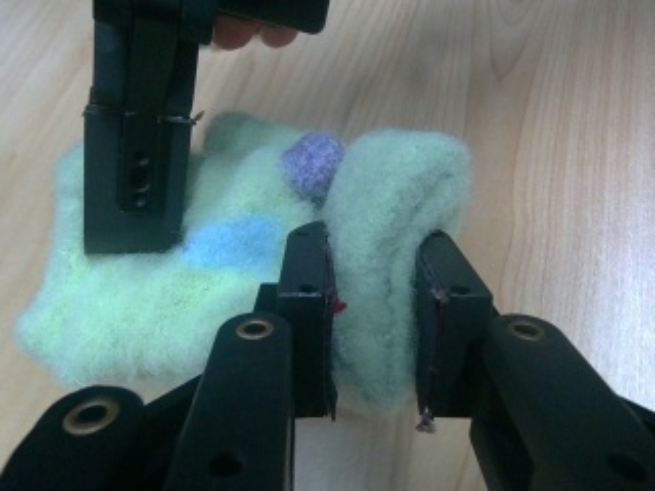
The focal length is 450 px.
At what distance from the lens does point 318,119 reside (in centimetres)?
20.4

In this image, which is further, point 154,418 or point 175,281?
point 175,281

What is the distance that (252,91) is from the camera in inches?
9.02

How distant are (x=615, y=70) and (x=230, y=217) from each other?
0.15 meters

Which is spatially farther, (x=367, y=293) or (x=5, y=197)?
(x=5, y=197)

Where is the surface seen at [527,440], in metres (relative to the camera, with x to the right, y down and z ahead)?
(0.025, 0.025, 0.056)

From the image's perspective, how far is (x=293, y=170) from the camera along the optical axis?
0.356 ft

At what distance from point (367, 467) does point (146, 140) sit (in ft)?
0.36

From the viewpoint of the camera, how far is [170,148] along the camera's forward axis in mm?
105

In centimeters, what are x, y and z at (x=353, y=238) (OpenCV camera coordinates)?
(0.5, -0.1, 9.1)

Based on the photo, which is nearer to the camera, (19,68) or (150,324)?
(150,324)

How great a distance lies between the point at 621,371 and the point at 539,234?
47 mm

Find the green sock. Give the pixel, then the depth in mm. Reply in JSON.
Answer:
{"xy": [228, 254], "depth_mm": 96}

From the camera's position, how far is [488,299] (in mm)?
73

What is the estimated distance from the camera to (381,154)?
9.5 cm

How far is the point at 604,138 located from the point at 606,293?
0.189 feet

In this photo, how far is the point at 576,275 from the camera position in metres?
0.14

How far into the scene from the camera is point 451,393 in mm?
78
